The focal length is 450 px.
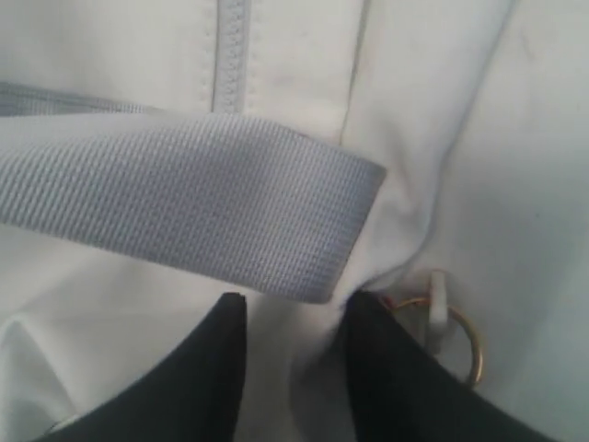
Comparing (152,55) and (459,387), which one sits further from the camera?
(152,55)

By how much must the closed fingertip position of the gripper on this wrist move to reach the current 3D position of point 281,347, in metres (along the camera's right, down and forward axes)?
(-0.005, 0.006, -0.002)

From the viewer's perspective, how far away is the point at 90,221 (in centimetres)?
9.3

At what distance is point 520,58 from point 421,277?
0.192 feet

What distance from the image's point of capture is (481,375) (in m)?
0.116

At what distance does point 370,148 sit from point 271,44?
3.8 centimetres

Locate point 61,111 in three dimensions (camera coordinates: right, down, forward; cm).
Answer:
(-6.6, -2.5, 13.0)

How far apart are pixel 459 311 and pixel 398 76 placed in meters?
0.060

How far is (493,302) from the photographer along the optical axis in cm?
11.7

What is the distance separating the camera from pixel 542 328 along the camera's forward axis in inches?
4.63

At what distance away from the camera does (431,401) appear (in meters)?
0.071

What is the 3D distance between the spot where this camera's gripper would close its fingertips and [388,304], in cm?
2.4

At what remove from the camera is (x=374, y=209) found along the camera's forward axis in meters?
0.114

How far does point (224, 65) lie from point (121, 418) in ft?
0.297

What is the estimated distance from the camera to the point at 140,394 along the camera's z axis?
0.231 ft

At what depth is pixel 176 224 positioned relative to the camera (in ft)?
0.322

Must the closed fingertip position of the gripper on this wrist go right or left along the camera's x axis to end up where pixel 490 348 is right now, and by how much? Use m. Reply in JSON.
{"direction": "right", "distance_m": 0.049}

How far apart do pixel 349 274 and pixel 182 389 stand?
5.4 centimetres

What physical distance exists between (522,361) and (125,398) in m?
0.099

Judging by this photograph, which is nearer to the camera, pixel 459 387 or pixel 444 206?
pixel 459 387

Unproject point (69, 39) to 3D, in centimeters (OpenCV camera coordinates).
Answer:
(-6.2, -4.5, 12.8)

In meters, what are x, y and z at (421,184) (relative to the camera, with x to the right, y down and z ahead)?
(0.031, -0.004, 0.110)

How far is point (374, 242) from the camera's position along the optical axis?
0.113 metres

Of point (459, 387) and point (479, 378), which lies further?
point (479, 378)
